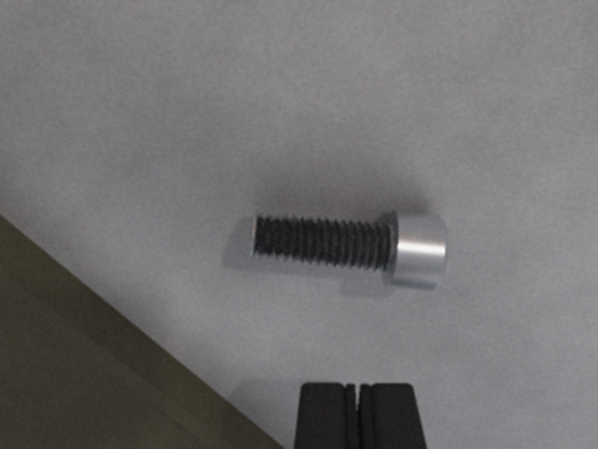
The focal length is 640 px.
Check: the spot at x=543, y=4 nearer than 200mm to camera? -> Yes.
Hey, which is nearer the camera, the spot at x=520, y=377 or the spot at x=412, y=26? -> The spot at x=412, y=26.
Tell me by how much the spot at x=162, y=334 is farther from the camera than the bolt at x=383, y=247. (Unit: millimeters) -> Approximately 34mm.
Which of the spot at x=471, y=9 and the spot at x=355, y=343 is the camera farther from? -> The spot at x=355, y=343.
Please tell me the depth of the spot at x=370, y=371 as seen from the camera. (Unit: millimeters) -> Approximately 164mm.
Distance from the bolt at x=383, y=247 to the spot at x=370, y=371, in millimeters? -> Approximately 53mm.
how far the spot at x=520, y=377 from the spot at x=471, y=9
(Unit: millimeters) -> Approximately 101mm.
